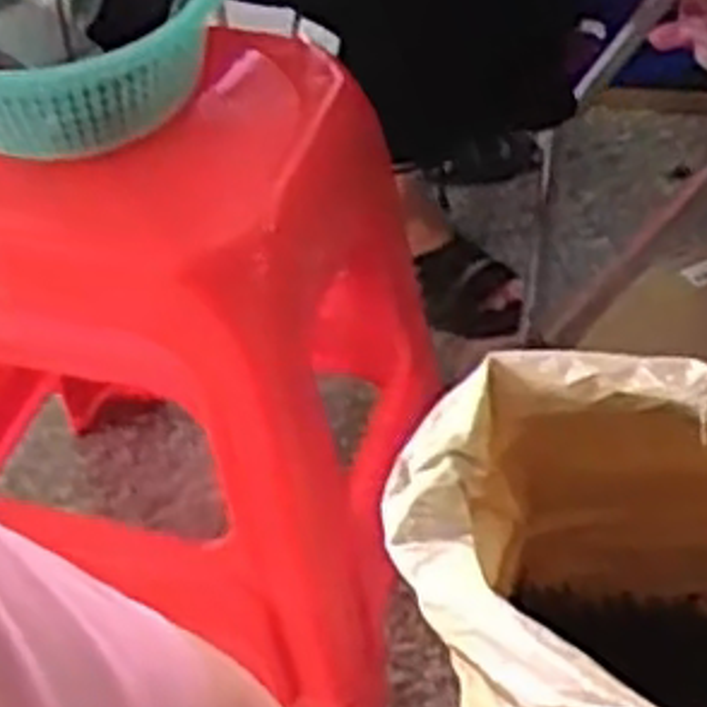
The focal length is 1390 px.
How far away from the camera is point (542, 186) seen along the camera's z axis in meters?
1.751

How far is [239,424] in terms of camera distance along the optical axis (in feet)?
3.400

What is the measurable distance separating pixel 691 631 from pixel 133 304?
535mm

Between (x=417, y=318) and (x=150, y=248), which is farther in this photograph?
(x=417, y=318)

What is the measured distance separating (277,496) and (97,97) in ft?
1.138

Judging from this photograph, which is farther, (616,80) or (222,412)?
(616,80)

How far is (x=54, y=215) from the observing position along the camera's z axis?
0.961m

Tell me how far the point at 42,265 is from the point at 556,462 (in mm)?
393

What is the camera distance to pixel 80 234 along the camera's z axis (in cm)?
95.2

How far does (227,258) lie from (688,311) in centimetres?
87.9

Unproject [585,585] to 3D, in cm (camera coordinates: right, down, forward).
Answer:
(19.3, 19.3, 114.1)

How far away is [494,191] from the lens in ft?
5.772

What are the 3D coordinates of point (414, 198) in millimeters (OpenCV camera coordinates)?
(67, -167, 1510)

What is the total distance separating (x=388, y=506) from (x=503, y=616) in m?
0.134

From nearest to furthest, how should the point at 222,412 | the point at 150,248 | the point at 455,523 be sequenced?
the point at 455,523
the point at 150,248
the point at 222,412

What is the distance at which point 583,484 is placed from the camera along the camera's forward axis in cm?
103.2

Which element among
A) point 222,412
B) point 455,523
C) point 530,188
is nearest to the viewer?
point 455,523

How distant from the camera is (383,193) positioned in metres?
1.221

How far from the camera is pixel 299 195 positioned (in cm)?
126.7

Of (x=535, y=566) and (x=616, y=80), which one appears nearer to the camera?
(x=535, y=566)

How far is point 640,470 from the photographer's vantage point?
3.270 ft

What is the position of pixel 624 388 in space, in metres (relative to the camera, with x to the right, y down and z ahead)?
(0.157, 0.020, 0.802)

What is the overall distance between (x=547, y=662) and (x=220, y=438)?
43.9 cm
